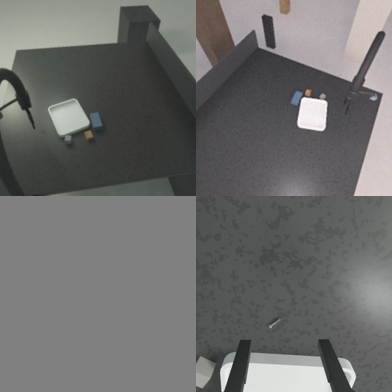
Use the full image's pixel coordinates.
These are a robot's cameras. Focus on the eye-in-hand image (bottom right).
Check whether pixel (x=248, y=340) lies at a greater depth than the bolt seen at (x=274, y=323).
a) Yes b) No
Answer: b
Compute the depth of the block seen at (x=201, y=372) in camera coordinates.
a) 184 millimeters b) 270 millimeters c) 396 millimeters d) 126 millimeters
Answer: b
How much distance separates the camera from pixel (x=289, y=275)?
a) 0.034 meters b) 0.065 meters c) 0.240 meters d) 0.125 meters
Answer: c
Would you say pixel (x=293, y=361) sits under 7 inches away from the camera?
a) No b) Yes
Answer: a
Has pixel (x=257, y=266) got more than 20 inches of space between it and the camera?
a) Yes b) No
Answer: b
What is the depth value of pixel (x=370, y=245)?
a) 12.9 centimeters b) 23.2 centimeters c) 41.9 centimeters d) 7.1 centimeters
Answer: b
